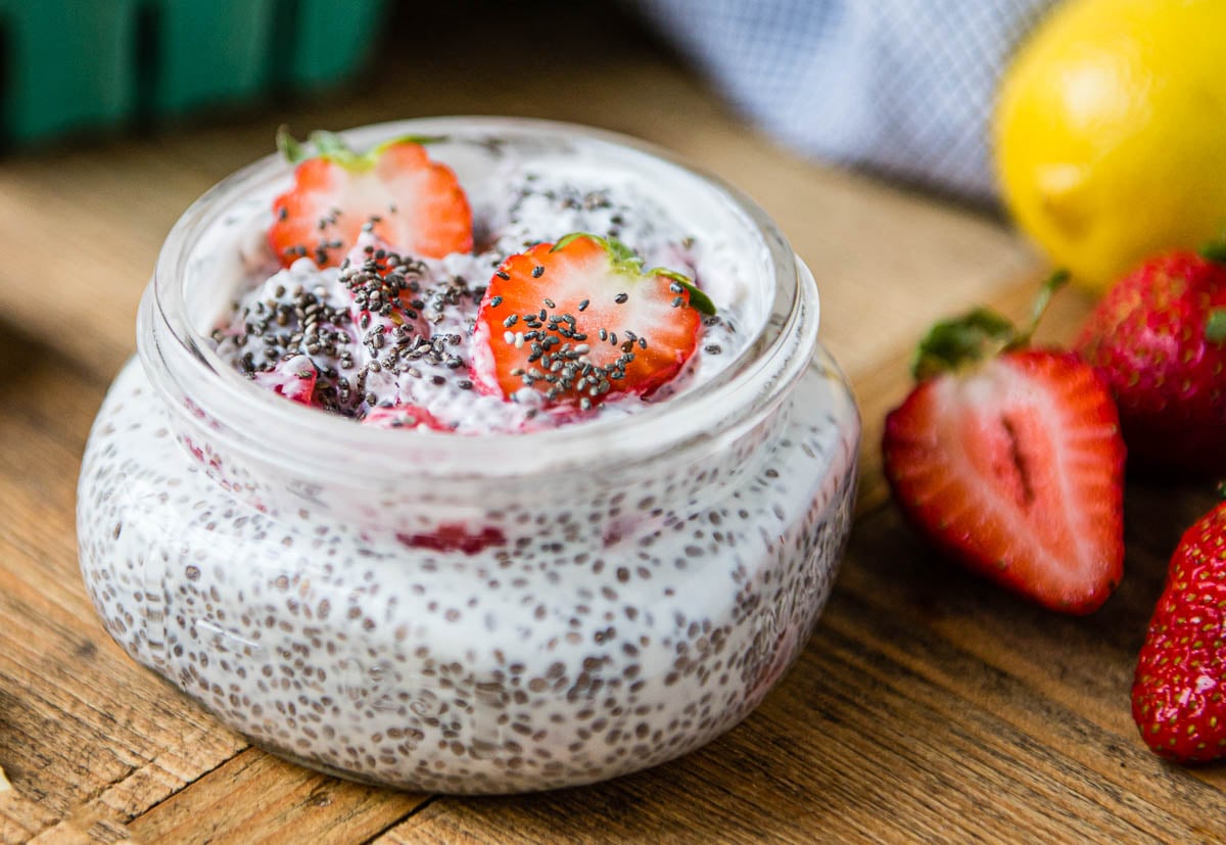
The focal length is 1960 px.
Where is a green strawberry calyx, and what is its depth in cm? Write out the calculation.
Position in the image: (339, 147)
Edges: (277, 148), (445, 139)
Size in the image = √((445 - 277)² + (148 - 139)²) = 168 px
Real size ≈ 2.4 cm
Distance = focal length · real size / size in the image = 1960 · 2.4 / 168 = 28.0 cm
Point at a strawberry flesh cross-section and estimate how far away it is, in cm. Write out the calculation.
Position in the image: (584, 324)
Edges: (474, 334), (712, 312)
Size in the image = √((712 - 474)² + (334 - 312)²) = 239 px
Real size ≈ 3.0 cm
Distance = focal length · real size / size in the image = 1960 · 3.0 / 239 = 24.6 cm
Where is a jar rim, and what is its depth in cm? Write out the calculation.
Position in the image: (490, 451)
Edges: (142, 353), (809, 353)
Size in the image = 809 - 142 = 667 px
Real size ≈ 8.0 cm
Distance = focal length · real size / size in the image = 1960 · 8.0 / 667 = 23.5 cm
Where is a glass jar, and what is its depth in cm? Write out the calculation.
Position in the image: (470, 528)
Edges: (84, 534), (850, 516)
Size in the image = √((850 - 84)² + (534 - 516)²) = 766 px
Real size ≈ 9.3 cm
Distance = focal length · real size / size in the image = 1960 · 9.3 / 766 = 23.8 cm
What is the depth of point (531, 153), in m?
0.295
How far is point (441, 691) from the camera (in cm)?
23.2
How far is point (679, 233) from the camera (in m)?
0.280
